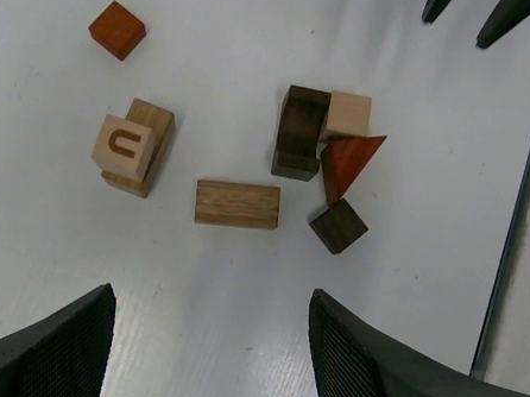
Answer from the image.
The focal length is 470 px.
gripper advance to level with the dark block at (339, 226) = 14.1 cm
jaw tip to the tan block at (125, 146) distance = 16.4 cm
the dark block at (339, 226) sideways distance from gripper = right by 8.4 cm
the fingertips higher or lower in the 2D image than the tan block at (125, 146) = lower
